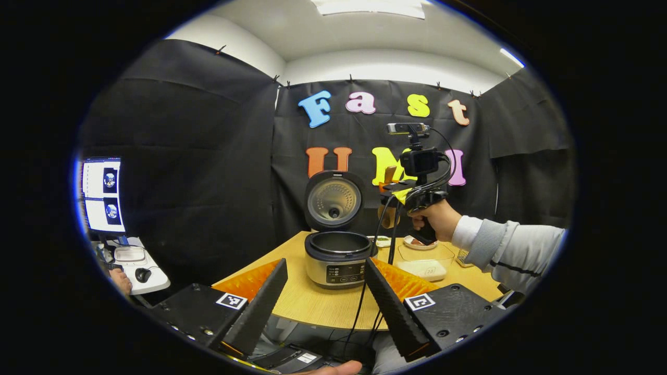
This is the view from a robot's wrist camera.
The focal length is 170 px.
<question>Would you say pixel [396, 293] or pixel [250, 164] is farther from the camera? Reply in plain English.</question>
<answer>Of the two, pixel [396, 293] and pixel [250, 164], the farther is pixel [250, 164].</answer>
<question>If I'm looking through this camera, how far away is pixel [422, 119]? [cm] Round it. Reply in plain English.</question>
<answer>Seen from the camera, pixel [422, 119] lies at a depth of 102 cm.</answer>
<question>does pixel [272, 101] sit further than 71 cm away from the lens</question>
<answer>yes</answer>
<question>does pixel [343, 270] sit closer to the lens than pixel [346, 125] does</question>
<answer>yes</answer>
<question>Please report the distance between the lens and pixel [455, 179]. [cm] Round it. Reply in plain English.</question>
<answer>As far as I can tell, pixel [455, 179] is 94 cm from the camera.</answer>
